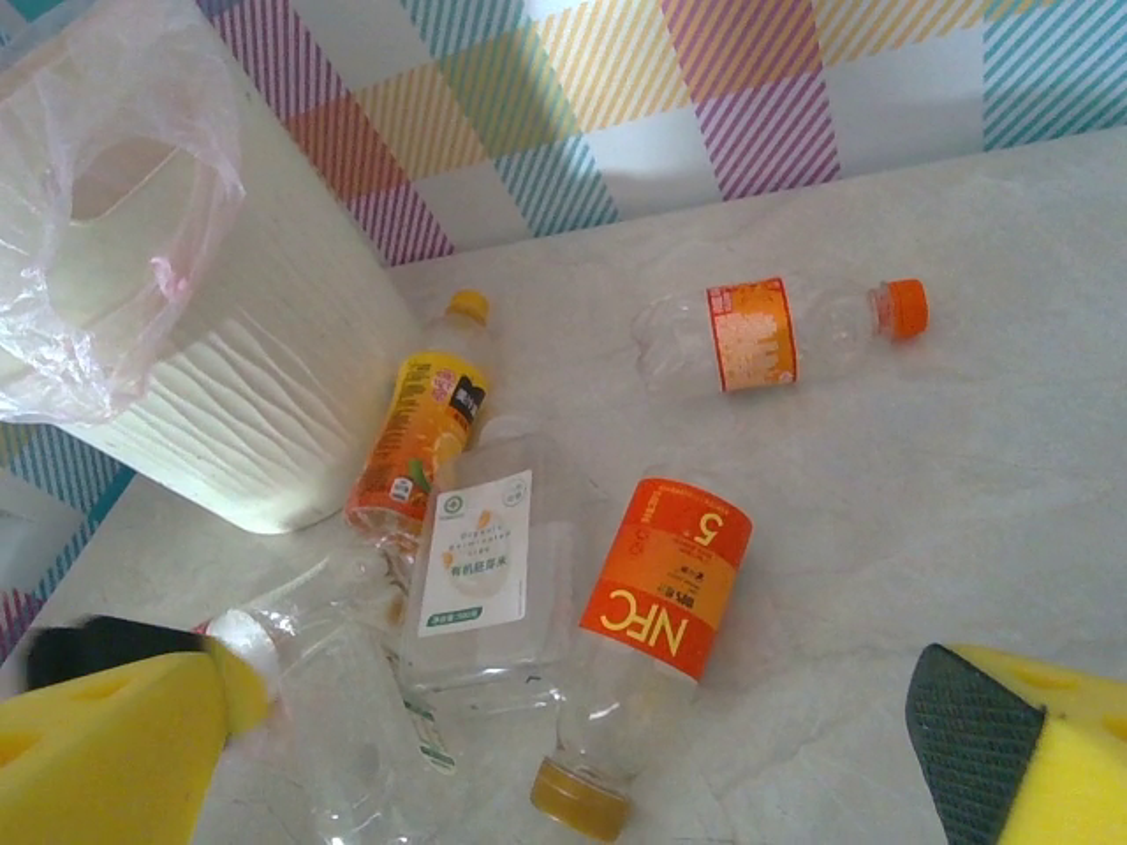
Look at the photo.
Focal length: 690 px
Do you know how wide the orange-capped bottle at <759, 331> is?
about 5.7 centimeters

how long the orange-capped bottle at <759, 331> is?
about 15.2 centimeters

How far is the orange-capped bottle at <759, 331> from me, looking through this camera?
about 36.9 centimeters

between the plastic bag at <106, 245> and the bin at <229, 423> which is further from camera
the bin

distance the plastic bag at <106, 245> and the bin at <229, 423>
about 13.1 centimeters

